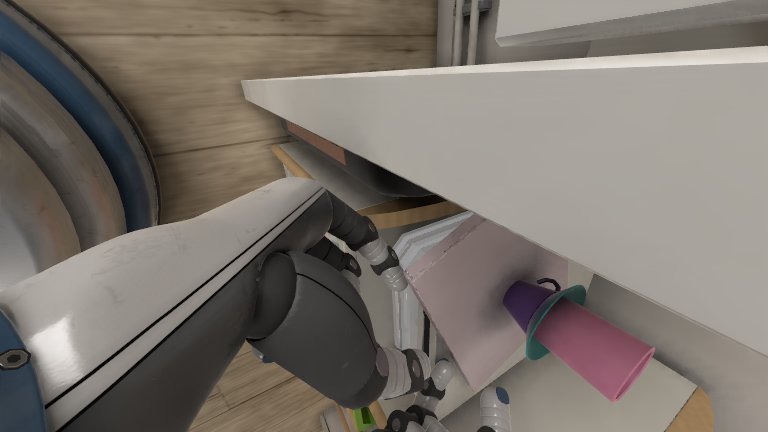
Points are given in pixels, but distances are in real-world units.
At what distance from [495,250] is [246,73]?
561mm

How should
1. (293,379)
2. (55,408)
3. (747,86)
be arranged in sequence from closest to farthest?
(747,86) < (55,408) < (293,379)

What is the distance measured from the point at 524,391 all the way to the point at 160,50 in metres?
0.818

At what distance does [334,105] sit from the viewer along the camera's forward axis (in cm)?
13.6

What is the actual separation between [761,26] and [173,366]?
523 millimetres

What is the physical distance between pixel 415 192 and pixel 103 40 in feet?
1.835

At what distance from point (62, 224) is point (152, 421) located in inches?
14.28

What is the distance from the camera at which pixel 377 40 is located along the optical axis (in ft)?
2.078

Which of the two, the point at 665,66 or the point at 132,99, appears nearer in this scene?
the point at 665,66

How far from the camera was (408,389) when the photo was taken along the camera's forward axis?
15.5cm

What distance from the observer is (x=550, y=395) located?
0.420 metres

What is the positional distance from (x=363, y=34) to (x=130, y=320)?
0.701m

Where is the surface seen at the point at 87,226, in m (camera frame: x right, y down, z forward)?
(-0.354, 0.013, 0.327)

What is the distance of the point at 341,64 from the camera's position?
0.615 meters

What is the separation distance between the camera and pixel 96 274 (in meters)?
0.062

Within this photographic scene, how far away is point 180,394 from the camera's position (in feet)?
0.217

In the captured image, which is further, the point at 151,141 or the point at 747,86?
the point at 151,141

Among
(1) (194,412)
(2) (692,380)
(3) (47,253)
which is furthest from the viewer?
(2) (692,380)

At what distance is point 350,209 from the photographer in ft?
0.660

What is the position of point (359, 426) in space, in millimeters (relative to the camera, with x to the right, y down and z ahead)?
(-58, 497, 646)

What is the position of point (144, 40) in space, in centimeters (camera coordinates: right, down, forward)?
(-39.5, -28.9, 45.1)

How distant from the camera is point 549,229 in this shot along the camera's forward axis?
5.4 centimetres

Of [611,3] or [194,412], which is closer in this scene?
[611,3]
